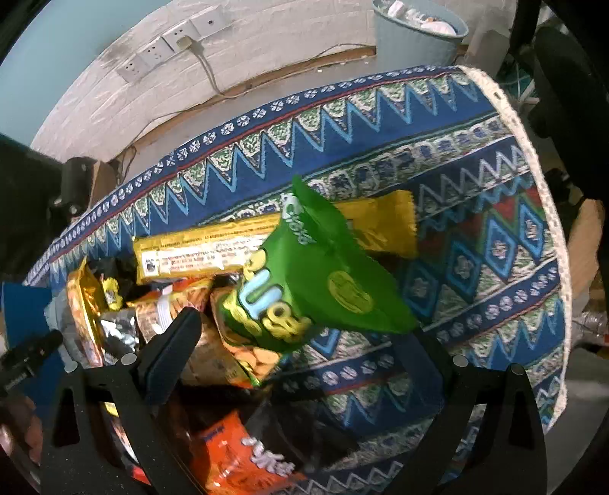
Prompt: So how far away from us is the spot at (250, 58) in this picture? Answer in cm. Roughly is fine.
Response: 53 centimetres

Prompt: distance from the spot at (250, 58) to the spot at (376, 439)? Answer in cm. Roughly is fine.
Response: 84 centimetres

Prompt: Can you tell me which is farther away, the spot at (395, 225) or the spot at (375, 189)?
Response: The spot at (375, 189)

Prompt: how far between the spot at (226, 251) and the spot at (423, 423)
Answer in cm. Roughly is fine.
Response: 20 centimetres

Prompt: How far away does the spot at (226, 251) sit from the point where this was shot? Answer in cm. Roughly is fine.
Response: 14 centimetres

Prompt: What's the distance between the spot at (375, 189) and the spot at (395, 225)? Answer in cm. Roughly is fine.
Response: 4 centimetres

